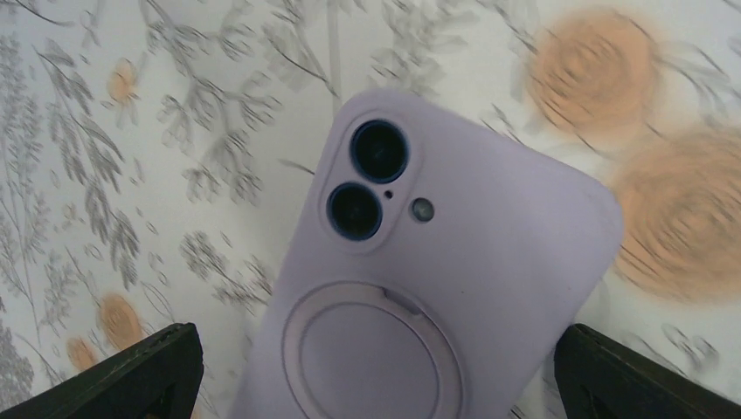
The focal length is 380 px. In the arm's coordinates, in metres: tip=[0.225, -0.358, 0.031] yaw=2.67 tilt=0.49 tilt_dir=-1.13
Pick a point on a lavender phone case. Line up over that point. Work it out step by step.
Lavender phone case: at (420, 314)
Spot straight below the gripper: (401, 319)
Offset right in the image ≈ 0.005 m
Offset up in the image ≈ 0.003 m
Image right, in the arm's axes = (cos(yaw), sin(yaw)) = (cos(2.67), sin(2.67)) = (-0.891, 0.454)
Image up, in the arm's axes = (-sin(yaw), cos(yaw)) = (-0.454, -0.891)
Move = offset right × image right + offset up × image up = 0.005 × (-0.891, 0.454) + 0.003 × (-0.454, -0.891) = (-0.006, 0.000) m
Goal = tip + move = (0.225, -0.358) + (-0.006, 0.000) = (0.219, -0.358) m
Distance to move = √((-0.006)² + 0.000²) = 0.006 m
Lined up before moving (within 0.02 m)? 0.006 < 0.02, so yes
